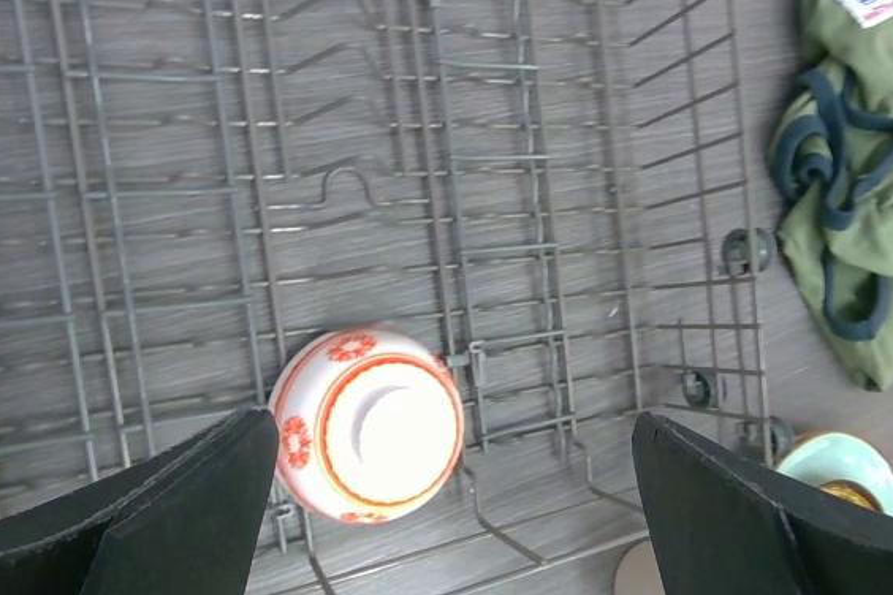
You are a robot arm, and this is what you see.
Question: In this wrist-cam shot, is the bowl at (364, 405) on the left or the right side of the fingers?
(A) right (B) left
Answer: B

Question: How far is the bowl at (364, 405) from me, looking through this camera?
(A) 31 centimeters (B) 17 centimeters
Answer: A

